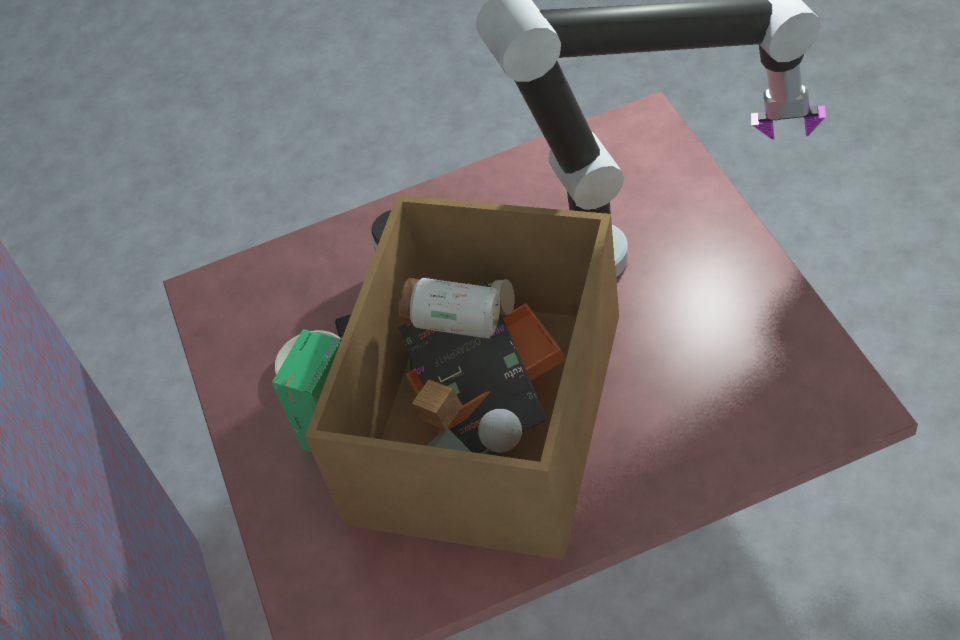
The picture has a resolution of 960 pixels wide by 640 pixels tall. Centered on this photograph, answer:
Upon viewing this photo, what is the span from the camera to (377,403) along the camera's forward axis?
172.2 centimetres

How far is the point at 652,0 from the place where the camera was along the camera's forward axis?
3.434 metres

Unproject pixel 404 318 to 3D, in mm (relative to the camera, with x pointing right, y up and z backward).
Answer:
(-99, 2, -1651)

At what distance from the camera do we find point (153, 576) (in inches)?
77.81

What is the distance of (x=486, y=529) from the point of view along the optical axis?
1588 millimetres

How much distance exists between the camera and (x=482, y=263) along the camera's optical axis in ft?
5.893

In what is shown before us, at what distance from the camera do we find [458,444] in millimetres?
1606

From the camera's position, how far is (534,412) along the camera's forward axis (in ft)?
5.414

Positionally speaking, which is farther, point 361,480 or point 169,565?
point 169,565

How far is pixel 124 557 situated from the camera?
5.982ft

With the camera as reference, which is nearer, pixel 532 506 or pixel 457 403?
pixel 532 506

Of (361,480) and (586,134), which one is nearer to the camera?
(361,480)

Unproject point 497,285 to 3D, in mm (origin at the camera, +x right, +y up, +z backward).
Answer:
(24, 48, -1750)

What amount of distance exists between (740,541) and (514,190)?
866 mm

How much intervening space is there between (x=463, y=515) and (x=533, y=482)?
0.149 meters

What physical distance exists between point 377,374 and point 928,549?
1.220 m

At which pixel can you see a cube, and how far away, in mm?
(437, 404), 1594 mm

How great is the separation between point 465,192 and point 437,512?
63.5 cm
